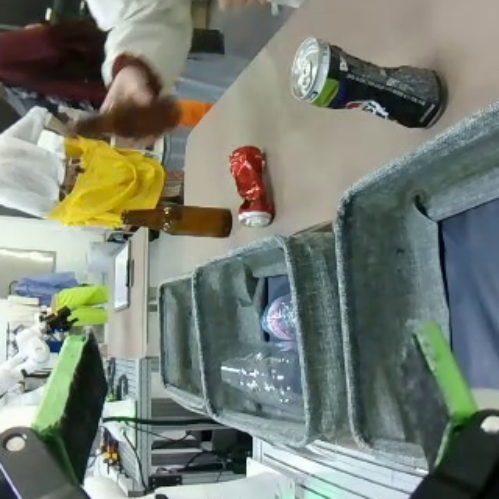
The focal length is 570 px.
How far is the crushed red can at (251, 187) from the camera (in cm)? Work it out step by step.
True span ≈ 12.5 cm
Endpoints: (244, 146), (258, 226)
Span in the image = √((258 - 244)² + (226 - 146)²) = 81 px
Distance = focal length · true span / span in the image = 570 · 12.5 / 81 = 88.0 cm
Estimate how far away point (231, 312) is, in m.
0.810
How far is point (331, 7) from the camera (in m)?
0.696
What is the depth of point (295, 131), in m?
0.780
